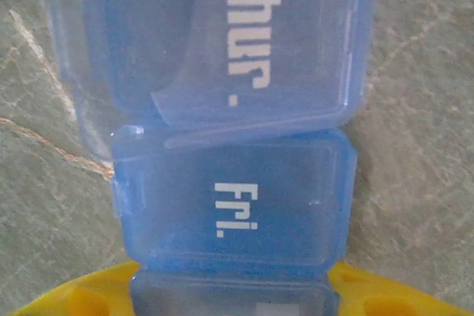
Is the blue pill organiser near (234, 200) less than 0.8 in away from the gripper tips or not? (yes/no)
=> no
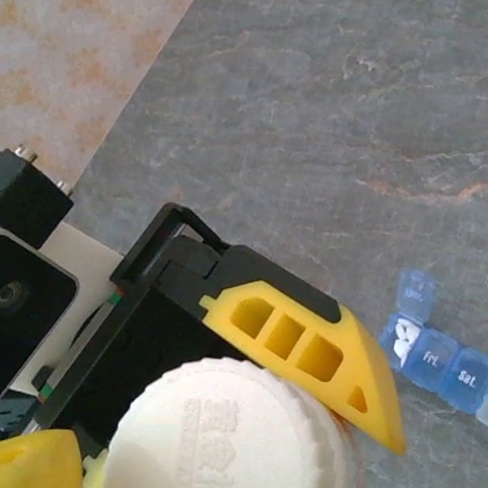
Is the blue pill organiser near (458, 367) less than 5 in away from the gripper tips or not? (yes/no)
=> no
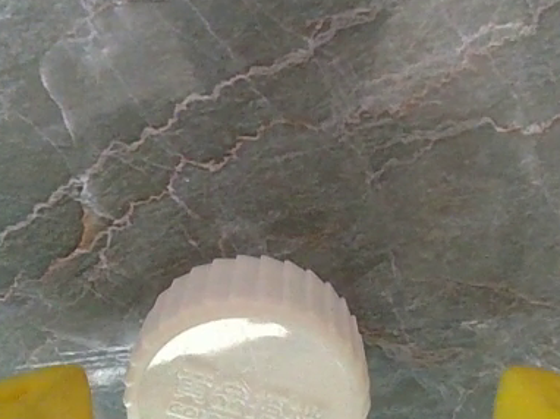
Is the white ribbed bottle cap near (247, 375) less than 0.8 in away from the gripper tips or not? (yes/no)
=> yes
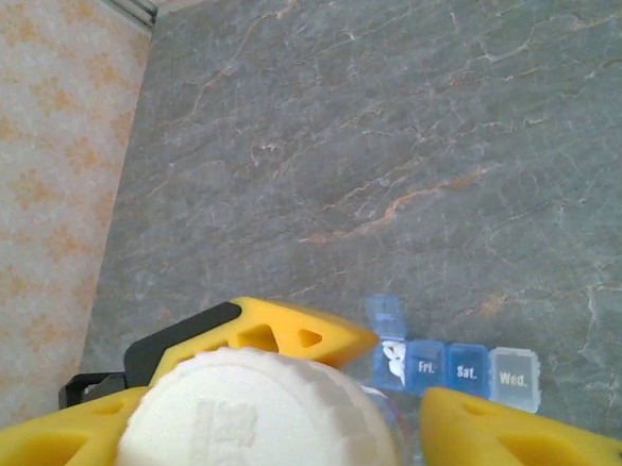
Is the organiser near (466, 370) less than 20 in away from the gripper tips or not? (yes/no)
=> yes
